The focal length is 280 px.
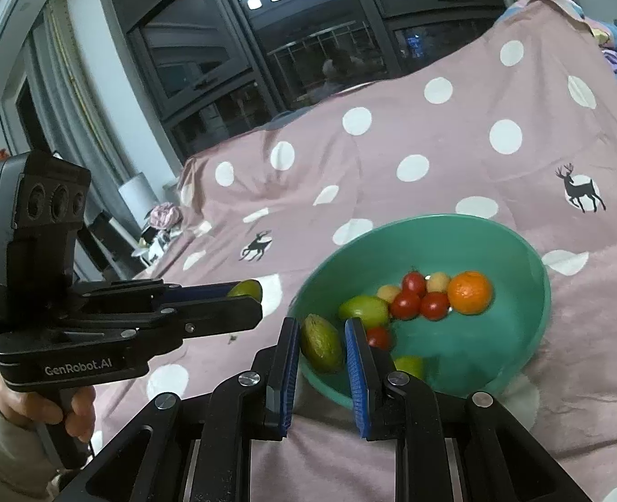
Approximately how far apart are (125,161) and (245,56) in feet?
3.018

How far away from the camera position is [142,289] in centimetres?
14.8

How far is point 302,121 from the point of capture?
63.6 cm

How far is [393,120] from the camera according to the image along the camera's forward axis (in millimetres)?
543

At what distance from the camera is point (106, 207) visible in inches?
54.98

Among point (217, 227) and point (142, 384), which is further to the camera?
point (217, 227)

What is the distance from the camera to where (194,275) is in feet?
1.814

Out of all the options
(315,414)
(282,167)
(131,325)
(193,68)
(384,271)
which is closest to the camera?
(131,325)

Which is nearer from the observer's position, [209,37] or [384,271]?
[384,271]

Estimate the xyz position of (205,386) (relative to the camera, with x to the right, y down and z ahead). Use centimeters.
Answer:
(-12.6, 16.3, 29.6)

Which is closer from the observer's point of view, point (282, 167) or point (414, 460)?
point (414, 460)

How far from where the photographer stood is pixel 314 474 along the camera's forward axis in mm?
153

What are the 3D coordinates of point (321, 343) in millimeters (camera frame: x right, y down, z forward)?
(5, 38, 111)

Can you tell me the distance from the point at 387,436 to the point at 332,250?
0.372 m

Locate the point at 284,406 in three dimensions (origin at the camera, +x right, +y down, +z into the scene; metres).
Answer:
(-0.007, 0.045, 0.072)

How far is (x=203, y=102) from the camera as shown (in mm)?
1241

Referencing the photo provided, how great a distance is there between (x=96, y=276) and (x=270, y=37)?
8.266ft

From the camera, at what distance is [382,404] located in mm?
71

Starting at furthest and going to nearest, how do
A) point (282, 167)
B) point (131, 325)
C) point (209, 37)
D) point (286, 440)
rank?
1. point (209, 37)
2. point (282, 167)
3. point (286, 440)
4. point (131, 325)

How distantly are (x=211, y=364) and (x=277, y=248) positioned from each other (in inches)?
9.85

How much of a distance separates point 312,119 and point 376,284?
485 mm

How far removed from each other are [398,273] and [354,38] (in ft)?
3.956

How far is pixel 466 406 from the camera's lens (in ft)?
0.201
